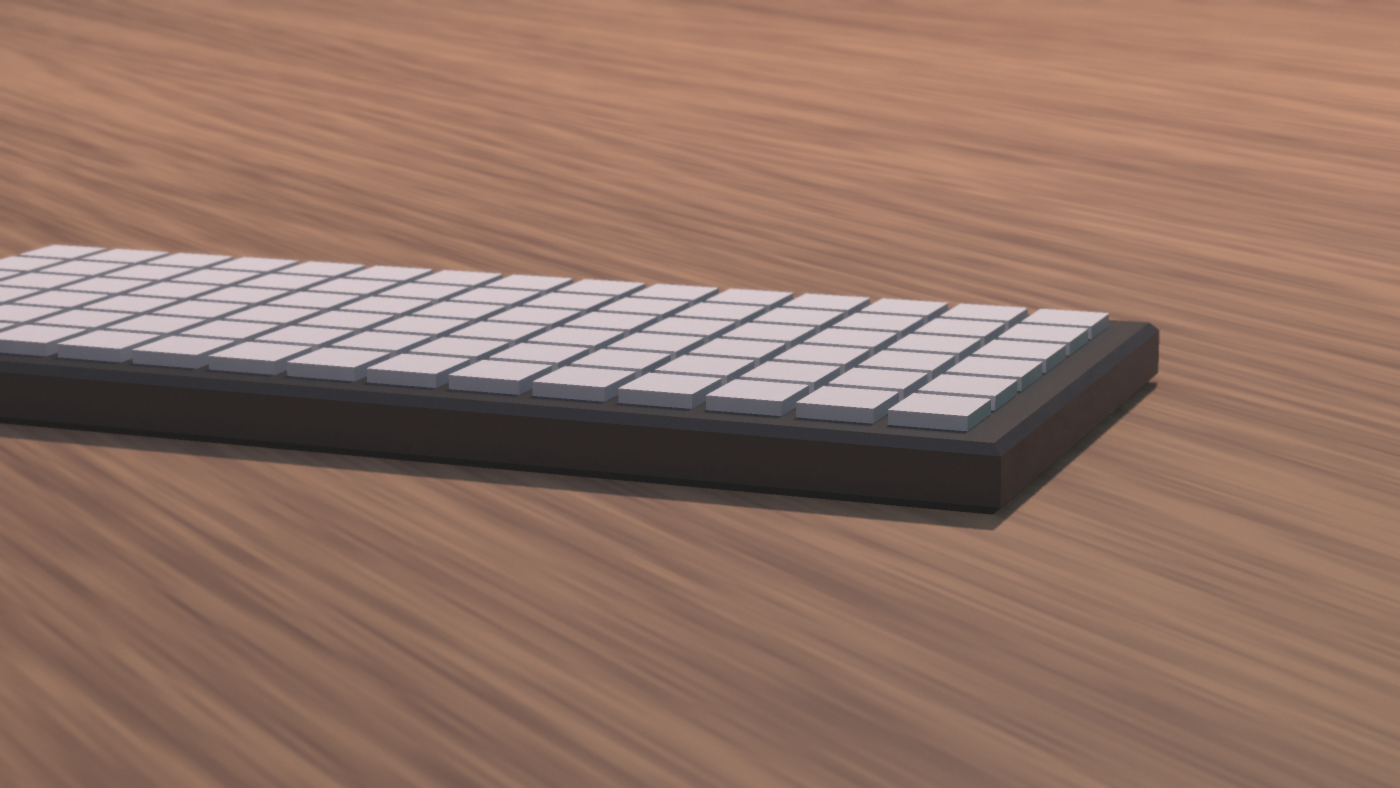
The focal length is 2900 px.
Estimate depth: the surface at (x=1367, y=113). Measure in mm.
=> 1150 millimeters.
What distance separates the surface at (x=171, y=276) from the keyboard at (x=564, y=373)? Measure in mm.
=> 157 millimeters.
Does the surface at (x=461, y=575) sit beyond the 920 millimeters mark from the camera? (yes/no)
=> No.
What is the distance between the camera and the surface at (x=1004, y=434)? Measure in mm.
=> 554 millimeters.
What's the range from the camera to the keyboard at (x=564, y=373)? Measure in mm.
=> 598 millimeters.
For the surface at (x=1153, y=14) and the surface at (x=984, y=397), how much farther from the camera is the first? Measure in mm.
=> 1012 millimeters.
